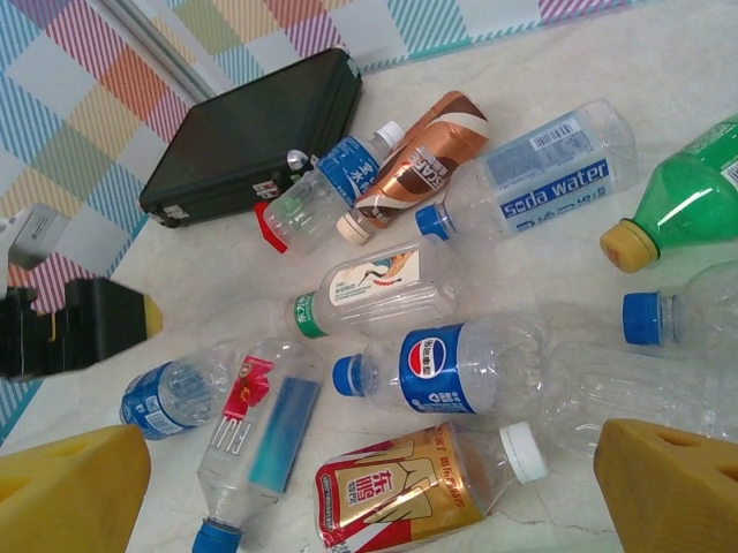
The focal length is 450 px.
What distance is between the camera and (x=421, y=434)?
26.5cm

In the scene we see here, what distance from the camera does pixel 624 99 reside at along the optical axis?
380 mm

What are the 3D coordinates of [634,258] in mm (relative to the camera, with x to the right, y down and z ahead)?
(162, -12, 269)

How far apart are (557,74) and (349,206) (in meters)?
0.24

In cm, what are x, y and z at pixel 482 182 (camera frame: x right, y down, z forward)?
(8.8, -7.1, 33.6)

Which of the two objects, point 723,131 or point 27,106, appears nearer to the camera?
point 723,131

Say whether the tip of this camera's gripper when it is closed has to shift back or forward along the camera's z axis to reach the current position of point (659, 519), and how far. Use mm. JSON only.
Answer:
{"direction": "back", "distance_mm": 18}

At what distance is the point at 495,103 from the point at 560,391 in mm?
326

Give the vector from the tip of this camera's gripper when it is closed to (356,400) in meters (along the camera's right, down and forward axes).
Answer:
(-0.007, 0.061, 0.264)

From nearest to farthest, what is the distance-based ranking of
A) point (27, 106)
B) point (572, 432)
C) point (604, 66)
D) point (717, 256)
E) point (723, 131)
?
point (572, 432)
point (723, 131)
point (717, 256)
point (604, 66)
point (27, 106)

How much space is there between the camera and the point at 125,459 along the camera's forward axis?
0.09 metres

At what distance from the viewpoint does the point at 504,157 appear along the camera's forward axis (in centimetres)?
33.5

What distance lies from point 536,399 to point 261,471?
0.20 metres

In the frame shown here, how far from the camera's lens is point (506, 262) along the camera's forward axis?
0.35 m

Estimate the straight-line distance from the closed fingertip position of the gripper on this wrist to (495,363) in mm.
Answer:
180

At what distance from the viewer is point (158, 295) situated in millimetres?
590

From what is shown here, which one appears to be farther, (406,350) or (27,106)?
(27,106)

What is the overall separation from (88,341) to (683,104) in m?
0.47

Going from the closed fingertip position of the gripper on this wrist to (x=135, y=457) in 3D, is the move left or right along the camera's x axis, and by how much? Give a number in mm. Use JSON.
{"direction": "left", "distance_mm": 47}

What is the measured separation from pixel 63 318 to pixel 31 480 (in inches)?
10.86

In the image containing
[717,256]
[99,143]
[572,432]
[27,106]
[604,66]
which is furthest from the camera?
[99,143]

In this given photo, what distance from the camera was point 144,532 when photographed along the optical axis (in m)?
0.39

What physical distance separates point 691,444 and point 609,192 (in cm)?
29.9

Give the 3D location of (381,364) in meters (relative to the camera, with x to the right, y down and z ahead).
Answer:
(0.012, 0.058, 0.303)

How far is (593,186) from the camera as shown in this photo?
32.1 centimetres

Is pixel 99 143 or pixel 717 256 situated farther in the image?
pixel 99 143

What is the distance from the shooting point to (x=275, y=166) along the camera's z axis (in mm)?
483
